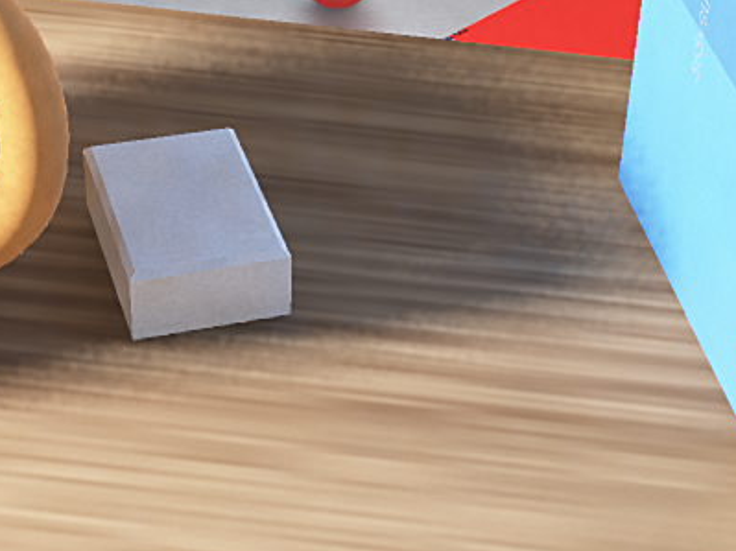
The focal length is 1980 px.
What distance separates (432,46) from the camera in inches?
15.64

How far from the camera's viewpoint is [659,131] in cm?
33.5

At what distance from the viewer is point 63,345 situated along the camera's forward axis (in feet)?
1.05

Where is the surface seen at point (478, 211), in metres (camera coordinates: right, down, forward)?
(0.020, -0.012, 0.353)

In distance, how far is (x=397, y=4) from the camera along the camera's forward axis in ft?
6.12

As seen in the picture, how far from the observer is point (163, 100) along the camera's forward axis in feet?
1.24

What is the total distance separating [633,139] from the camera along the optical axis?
35.0cm

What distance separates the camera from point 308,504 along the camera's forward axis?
0.961 feet

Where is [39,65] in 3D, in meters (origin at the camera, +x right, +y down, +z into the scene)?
(-0.045, -0.029, 0.276)

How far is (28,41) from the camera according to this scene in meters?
0.28
